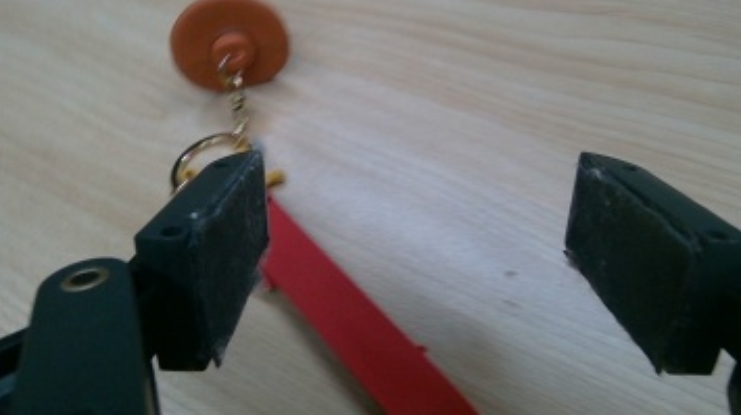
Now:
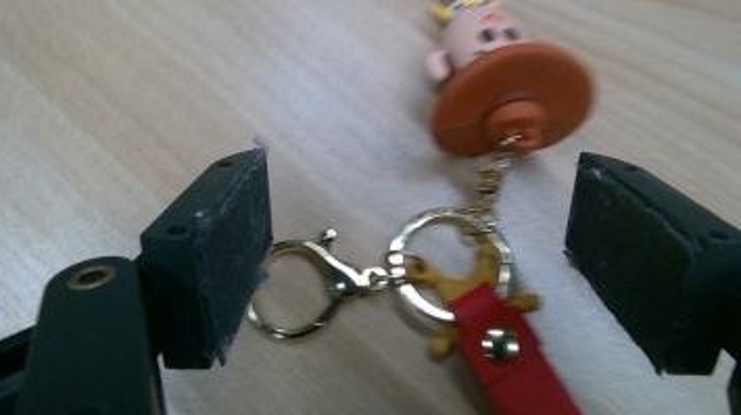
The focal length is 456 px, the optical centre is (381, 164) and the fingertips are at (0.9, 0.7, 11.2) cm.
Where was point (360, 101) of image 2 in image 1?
[149, 75]
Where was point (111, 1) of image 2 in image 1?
out of view
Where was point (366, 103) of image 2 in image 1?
[154, 75]
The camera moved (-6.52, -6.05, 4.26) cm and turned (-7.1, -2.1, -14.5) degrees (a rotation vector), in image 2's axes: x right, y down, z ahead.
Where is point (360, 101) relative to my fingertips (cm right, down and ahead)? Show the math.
Same point in image 1: (149, 75)
Lens distortion: small
With the camera's turn undone = (149, 75) rotated by (7.1, 2.1, 14.5) degrees = (198, -38)
Parallax in x = 198 - 360 = -162 px
Pixels from centre = 198 - 381 = -183 px
Depth = (focal length · move right - pixels from centre · move ahead) / parallax = (456 · (-6.52) - (-183) · 4.26) / (-162) = (-2973.12 - (-779.58)) / (-162) = -2193.54 / (-162) = 13.5 cm
Right of the camera = (x - centre x) · depth / focal length = (360 - 381) · 13.5 / 456 = -0.6 cm
Down from the camera = (y - centre y) · depth / focal length = (101 - 164) · 13.5 / 456 = -1.9 cm
Offset = (right, down, depth) - fingertips = (-0.6, -1.9, 13.5) - (0.9, 0.7, 11.2) = (-1.5, -2.6, 2.3) cm
Between the fingers? no
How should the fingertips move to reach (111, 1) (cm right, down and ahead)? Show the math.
Same point in image 1: out of view, so can't triangulate
Depth by eye ≈ 14.1 cm
Right of the camera = (x - centre x) · depth / focal length = (111 - 381) · 14.1 / 456 = -8.3 cm
Down from the camera = (y - centre y) · depth / focal length = (1 - 164) · 14.1 / 456 = -5.0 cm
Offset = (right, down, depth) - fingertips = (-8.3, -5.0, 14.1) - (0.9, 0.7, 11.2) = (-9.2, -5.7, 2.9) cm
Between the fingers? no
